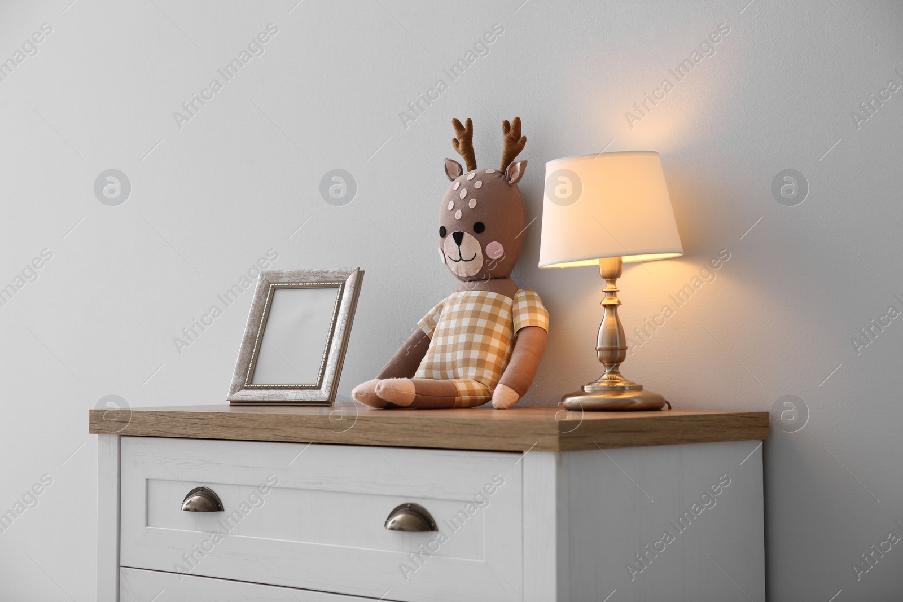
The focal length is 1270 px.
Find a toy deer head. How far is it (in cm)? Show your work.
Position in the image: (482, 209)
Endpoints: (473, 280), (505, 121)
Apparent size = sqrt((505 - 473)^2 + (280 - 121)^2) = 162 px
Physical size ≈ 23.6 cm
Distance from the camera = focal length * physical size / apparent size = 1270 * 23.6 / 162 = 185.0 cm
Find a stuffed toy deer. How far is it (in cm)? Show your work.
Position in the image: (481, 307)
Endpoints: (449, 407), (517, 117)
Apparent size = sqrt((517 - 449)^2 + (407 - 117)^2) = 298 px
Physical size ≈ 42.9 cm
Distance from the camera = focal length * physical size / apparent size = 1270 * 42.9 / 298 = 182.8 cm
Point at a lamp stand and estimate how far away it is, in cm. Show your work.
Position in the image: (612, 358)
Endpoints: (609, 257), (616, 411)
Apparent size = sqrt((616 - 609)^2 + (411 - 257)^2) = 154 px
Physical size ≈ 20.2 cm
Distance from the camera = focal length * physical size / apparent size = 1270 * 20.2 / 154 = 166.6 cm
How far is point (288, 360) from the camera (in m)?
1.917
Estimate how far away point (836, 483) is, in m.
1.678
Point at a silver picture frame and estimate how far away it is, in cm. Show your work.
Position in the image: (302, 342)
Endpoints: (259, 403), (333, 268)
Apparent size = sqrt((333 - 259)^2 + (403 - 268)^2) = 154 px
Physical size ≈ 23.3 cm
Distance from the camera = focal length * physical size / apparent size = 1270 * 23.3 / 154 = 192.1 cm
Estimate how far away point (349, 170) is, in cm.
212.3
